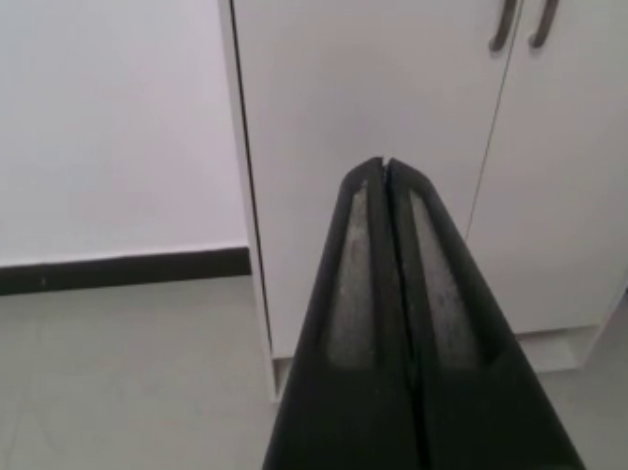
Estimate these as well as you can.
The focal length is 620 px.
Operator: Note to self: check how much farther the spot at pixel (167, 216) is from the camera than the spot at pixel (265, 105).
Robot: The spot at pixel (167, 216) is farther from the camera than the spot at pixel (265, 105) by 48.6 cm.
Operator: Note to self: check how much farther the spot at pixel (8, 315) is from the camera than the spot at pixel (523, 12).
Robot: The spot at pixel (8, 315) is farther from the camera than the spot at pixel (523, 12) by 57.5 cm.
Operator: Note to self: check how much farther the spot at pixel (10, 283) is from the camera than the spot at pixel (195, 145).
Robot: The spot at pixel (10, 283) is farther from the camera than the spot at pixel (195, 145) by 16.8 cm.
